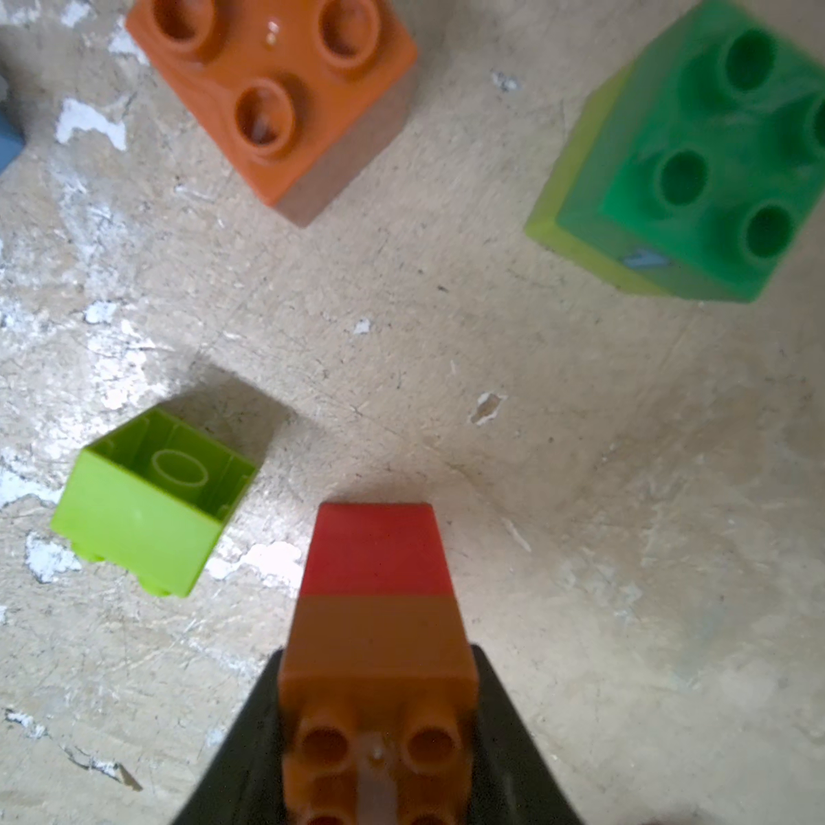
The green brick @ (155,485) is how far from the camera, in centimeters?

9.4 centimeters

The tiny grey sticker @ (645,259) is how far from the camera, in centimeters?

8.5 centimeters

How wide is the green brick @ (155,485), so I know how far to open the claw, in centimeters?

3.1 centimeters

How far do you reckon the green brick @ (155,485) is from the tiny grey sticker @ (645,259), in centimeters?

10.2 centimeters

